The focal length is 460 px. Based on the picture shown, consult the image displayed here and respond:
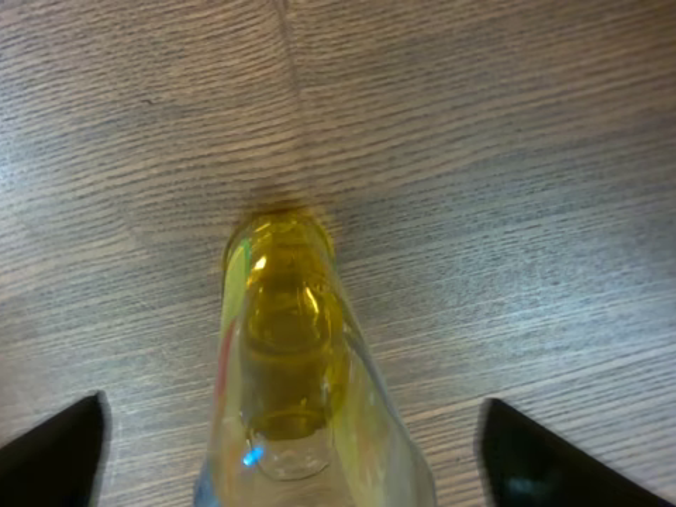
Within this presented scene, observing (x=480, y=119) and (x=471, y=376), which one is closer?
(x=480, y=119)

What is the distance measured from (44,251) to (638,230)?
0.255 meters

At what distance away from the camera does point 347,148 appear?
0.178 meters

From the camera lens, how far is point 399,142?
18.0 centimetres

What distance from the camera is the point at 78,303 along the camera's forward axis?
18.2cm

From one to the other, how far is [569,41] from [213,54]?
0.432ft

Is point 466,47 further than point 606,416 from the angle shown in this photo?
No

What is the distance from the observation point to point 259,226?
0.182m

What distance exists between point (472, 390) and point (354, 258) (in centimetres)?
9.9

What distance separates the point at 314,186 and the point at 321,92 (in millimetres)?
36

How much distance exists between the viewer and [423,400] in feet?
0.767

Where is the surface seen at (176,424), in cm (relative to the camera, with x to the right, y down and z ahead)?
(-7.8, 8.3, 21.4)

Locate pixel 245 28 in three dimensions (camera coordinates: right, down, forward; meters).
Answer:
(-0.032, -0.078, 0.155)

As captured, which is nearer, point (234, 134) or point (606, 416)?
point (234, 134)

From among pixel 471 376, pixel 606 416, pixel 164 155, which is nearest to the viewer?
pixel 164 155

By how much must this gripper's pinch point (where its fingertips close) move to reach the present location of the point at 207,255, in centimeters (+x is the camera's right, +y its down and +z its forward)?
(-4.4, -3.4, 9.0)

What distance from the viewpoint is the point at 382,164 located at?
18.2 centimetres

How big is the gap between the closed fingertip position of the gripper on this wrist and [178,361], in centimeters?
12.4

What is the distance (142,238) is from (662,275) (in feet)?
0.772

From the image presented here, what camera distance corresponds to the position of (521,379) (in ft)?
0.785

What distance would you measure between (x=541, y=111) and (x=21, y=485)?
198 millimetres

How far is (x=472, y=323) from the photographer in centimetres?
22.0

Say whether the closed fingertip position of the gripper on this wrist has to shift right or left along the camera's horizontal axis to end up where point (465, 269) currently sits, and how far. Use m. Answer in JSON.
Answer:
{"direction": "right", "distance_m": 0.065}

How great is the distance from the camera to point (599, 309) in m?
0.229

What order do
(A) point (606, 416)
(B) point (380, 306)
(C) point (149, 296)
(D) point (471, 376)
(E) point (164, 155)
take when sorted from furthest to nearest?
(A) point (606, 416) → (D) point (471, 376) → (B) point (380, 306) → (C) point (149, 296) → (E) point (164, 155)

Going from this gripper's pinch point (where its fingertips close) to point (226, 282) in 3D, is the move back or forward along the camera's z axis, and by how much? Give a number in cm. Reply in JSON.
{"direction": "forward", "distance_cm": 8.9}

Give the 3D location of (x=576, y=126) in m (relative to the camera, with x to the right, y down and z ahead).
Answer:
(0.095, -0.051, 0.191)
